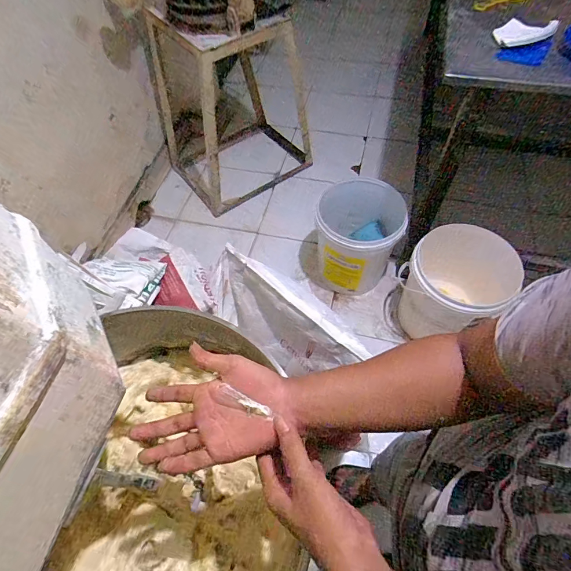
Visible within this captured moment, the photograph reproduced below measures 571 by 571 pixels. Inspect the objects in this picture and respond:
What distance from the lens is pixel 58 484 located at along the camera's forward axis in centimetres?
31.1

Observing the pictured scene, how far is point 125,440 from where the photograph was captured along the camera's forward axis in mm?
642

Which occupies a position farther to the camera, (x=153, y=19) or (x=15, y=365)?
(x=153, y=19)

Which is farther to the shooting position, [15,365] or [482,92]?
[482,92]

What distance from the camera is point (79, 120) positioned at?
1.557m

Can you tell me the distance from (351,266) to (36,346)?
3.975 ft

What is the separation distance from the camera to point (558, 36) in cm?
70.0

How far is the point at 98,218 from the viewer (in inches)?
69.27

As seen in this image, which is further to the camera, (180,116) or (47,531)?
(180,116)

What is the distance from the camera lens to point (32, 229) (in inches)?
13.28

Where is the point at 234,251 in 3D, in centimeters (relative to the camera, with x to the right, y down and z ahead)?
(-10.8, -7.2, 76.1)

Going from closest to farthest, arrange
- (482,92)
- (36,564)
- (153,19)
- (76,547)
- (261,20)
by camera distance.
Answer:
(36,564)
(76,547)
(482,92)
(261,20)
(153,19)

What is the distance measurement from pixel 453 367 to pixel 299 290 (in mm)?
1152

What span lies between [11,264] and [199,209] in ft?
6.323

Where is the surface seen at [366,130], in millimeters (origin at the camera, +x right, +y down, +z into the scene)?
(485, -923, 2145)

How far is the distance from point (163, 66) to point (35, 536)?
81.77 inches

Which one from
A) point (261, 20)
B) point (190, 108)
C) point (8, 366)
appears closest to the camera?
point (8, 366)

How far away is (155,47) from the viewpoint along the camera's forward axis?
5.783ft

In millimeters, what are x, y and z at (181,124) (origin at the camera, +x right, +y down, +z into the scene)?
(-607, -941, 2101)

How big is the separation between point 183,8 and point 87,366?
5.570 ft

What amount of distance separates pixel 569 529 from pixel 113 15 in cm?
219.5

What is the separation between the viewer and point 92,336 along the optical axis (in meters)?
0.359

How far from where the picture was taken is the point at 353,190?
1.414 m
